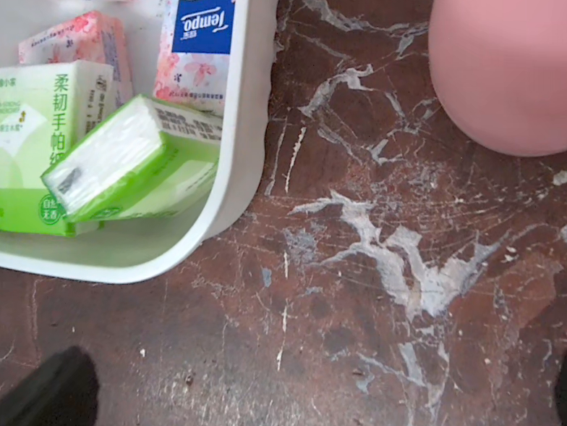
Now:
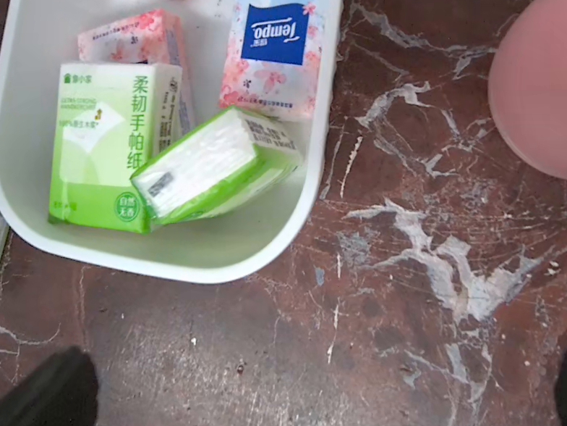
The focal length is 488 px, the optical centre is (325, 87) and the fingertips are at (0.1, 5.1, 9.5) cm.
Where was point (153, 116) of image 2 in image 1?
[76, 115]
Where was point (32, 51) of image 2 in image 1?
out of view
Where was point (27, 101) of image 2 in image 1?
out of view
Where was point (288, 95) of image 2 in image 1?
[217, 87]
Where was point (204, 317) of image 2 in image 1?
[152, 327]
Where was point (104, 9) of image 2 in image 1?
[48, 18]
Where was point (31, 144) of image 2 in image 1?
out of view
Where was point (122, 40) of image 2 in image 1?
[58, 45]
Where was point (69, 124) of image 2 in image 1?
out of view
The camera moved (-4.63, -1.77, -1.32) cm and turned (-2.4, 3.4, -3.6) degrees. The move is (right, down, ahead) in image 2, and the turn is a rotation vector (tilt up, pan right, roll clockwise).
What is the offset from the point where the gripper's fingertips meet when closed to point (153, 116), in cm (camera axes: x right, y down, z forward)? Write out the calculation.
Same point in image 1: (76, 115)
Lens distortion: small
Without the rotation = (76, 115) rotated by (2.4, -3.4, 3.6) degrees = (38, 78)
Parallax in x = 38 - 153 = -115 px
Pixels from centre = 38 - 325 = -287 px
Depth = (focal length * move right - pixels from centre * move ahead) / parallax = (488 * (-4.63) - (-287) * (-1.32)) / (-115) = (-2259.44 - 378.84) / (-115) = -2638.28 / (-115) = 22.9 cm
Right of the camera = (x - centre x) * depth / focal length = (153 - 325) * 22.9 / 488 = -8.1 cm
Down from the camera = (y - centre y) * depth / focal length = (116 - 87) * 22.9 / 488 = 1.4 cm
From the fingertips = (right, down, depth) - fingertips = (-8.1, 1.4, 22.9) - (0.1, 5.1, 9.5) = (-8.2, -3.7, 13.4) cm
Is that point where the fingertips would close? no
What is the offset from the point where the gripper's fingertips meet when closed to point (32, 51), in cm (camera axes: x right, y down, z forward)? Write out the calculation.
Same point in image 1: out of view, so can't triangulate
Depth: about 25.1 cm
Right of the camera: about -15.0 cm
Down from the camera: about -1.7 cm
From the fingertips = (right, down, depth) - fingertips = (-15.0, -1.7, 25.1) - (0.1, 5.1, 9.5) = (-15.1, -6.8, 15.6) cm
Is that point where the fingertips would close? no
